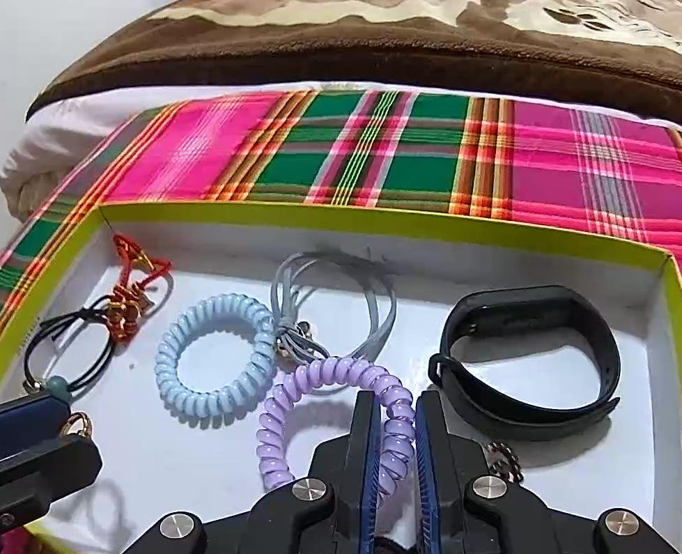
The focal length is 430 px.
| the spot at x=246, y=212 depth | 18.2 cm |
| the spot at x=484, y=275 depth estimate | 16.0 cm |
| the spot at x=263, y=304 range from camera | 16.8 cm |
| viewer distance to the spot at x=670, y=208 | 17.6 cm |
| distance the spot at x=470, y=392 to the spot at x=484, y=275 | 5.4 cm |
